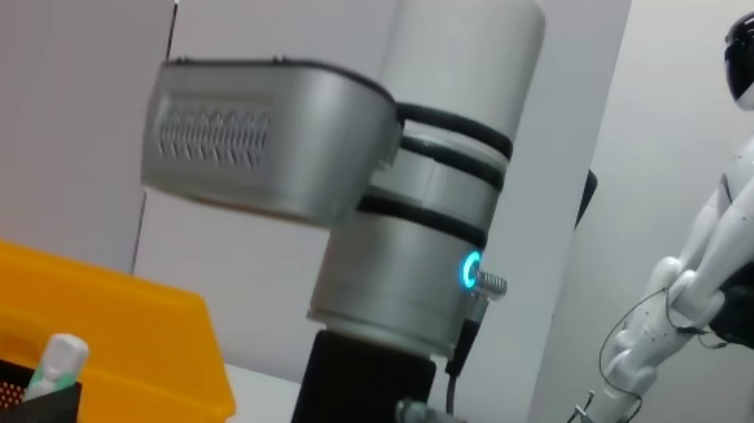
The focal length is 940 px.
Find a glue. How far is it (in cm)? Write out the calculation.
Position in the image: (54, 363)
Endpoints: (48, 393), (74, 335)
Apparent size = √((74 - 48)² + (393 - 335)²) = 64 px
True size ≈ 2.4 cm
Depth = focal length · true size / apparent size = 940 · 2.4 / 64 = 35.2 cm
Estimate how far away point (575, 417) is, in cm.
200.4
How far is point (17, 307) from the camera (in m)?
0.573
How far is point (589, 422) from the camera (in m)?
1.972
